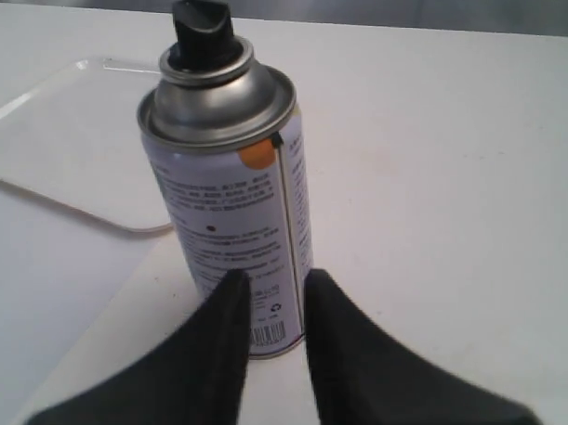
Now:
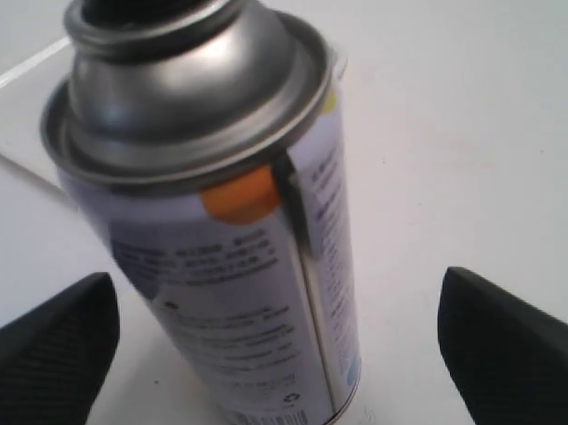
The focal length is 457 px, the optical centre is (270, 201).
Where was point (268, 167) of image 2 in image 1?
[270, 139]
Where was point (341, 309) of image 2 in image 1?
[305, 242]
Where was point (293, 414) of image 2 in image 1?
[276, 323]
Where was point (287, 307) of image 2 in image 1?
[277, 228]
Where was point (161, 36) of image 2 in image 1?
[214, 77]
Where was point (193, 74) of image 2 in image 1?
[229, 95]
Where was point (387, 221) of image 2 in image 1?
[329, 211]
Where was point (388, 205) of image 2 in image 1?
[329, 200]
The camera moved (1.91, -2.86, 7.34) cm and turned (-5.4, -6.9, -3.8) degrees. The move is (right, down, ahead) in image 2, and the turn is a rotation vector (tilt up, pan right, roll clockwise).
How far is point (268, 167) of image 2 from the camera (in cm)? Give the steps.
Match in image 1: (270, 139)
Lens distortion: small
With the camera's turn undone = (270, 139) rotated by (5.4, 6.9, 3.8) degrees = (331, 96)
Parallax in y = 96 − 167 = -71 px
Pixels from centre = 96 − 201 = -105 px
Depth = (focal length × move down − pixels from centre × move ahead) ÷ parallax = (457 × (-2.86) − (-105) × 7.34) ÷ (-71) = (-1307.02 − (-770.7)) ÷ (-71) = -536.32 ÷ (-71) = 7.6 cm
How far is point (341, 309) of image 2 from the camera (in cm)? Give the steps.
Match in image 1: (305, 242)
Lens distortion: small
With the camera's turn undone = (305, 242) rotated by (5.4, 6.9, 3.8) degrees = (359, 203)
Parallax in y = 203 − 309 = -106 px
Pixels from centre = 203 − 201 = 2 px
Depth = (focal length × move down − pixels from centre × move ahead) ÷ parallax = (457 × (-2.86) − 2 × 7.34) ÷ (-106) = (-1307.02 − 14.68) ÷ (-106) = -1321.7 ÷ (-106) = 12.5 cm
